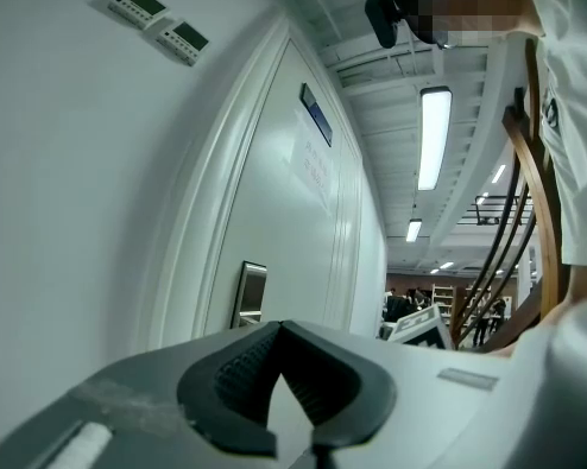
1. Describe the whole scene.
A dark gripper is in the foreground, facing a pale door with a dark sign, a paper notice and a dark panel on it. Two small devices with screens are on the wall at the upper left. To the right, a large indoor space has long ceiling lights, curved brown pieces, shelves and people in the background.
2. Distance of the lock plate seen at (248, 292) relative to point (152, 145), in centimeters? Round it.
31 centimeters.
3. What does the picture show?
A low, tilted wide-angle view past a dark gripper shows a pale door in a white wall, with a large room lit by ceiling lights beyond.
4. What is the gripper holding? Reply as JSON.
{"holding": null}
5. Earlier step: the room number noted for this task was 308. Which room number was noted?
The room number noted was 308.
